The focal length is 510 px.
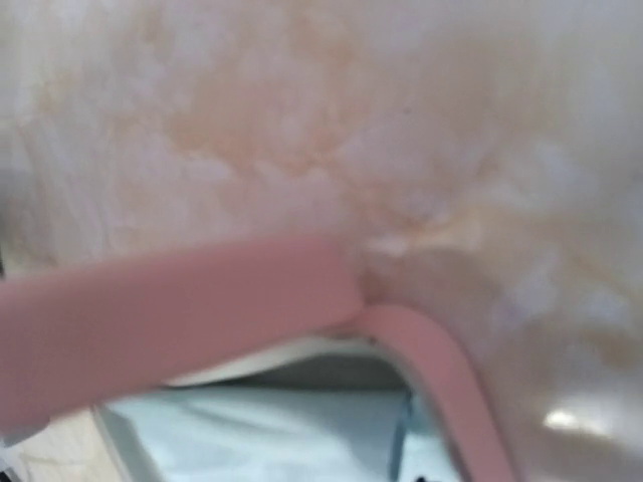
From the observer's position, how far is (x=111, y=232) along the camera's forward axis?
0.165m

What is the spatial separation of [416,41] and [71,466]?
1.111 ft

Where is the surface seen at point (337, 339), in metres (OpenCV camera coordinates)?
(0.004, 0.019, 0.098)

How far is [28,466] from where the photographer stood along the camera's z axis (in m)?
0.414

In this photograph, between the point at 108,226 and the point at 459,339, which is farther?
the point at 108,226

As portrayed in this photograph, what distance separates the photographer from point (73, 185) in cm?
17.3

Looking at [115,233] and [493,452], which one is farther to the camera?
[115,233]

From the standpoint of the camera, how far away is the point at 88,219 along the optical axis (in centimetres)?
17.2

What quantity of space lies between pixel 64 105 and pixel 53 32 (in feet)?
0.083

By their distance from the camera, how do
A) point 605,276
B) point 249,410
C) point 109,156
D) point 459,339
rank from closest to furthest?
1. point 605,276
2. point 459,339
3. point 249,410
4. point 109,156

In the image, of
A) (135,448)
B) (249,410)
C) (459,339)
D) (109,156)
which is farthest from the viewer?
(135,448)

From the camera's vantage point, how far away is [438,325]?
9.4 cm

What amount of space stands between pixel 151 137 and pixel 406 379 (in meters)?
0.093

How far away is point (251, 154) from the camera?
0.368 feet

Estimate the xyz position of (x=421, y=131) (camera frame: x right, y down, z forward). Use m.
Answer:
(0.018, -0.019, 0.086)

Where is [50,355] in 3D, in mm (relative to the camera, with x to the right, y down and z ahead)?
(-25, 11, 44)

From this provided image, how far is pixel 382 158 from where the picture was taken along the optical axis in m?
0.092

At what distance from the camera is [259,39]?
101 millimetres

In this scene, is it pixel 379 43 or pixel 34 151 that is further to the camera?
pixel 34 151

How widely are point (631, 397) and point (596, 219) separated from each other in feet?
0.102

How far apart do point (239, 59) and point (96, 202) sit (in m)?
0.086

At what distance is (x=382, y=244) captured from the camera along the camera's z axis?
98 millimetres
